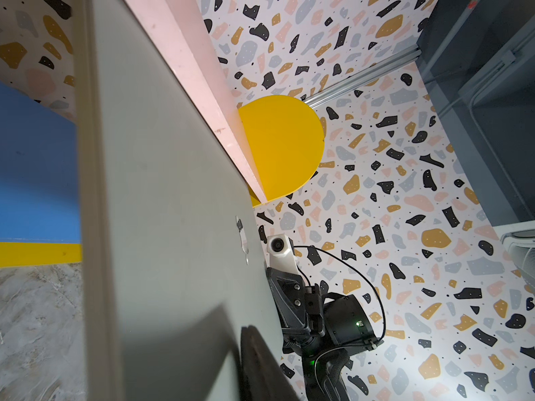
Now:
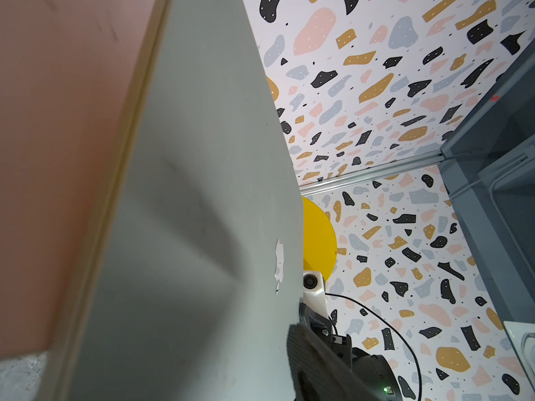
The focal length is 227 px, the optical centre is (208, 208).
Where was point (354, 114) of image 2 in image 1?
[330, 6]
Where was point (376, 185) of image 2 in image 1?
[357, 94]
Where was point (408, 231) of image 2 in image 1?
[391, 133]
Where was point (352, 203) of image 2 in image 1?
[336, 116]
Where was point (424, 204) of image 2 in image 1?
[404, 103]
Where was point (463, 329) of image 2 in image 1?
[444, 211]
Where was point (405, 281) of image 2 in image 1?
[391, 179]
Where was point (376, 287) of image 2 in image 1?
[364, 191]
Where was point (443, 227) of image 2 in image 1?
[423, 122]
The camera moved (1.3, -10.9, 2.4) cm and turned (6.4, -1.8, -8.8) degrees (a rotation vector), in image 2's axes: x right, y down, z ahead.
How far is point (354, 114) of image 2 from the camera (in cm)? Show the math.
Match in image 1: (330, 6)
Lens distortion: small, but non-square pixels can throw off triangulation
Depth by eye ≈ 47.2 cm
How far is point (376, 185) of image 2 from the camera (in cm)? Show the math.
Match in image 1: (357, 94)
Lens distortion: small, but non-square pixels can throw off triangulation
Depth by eye ≈ 70.3 cm
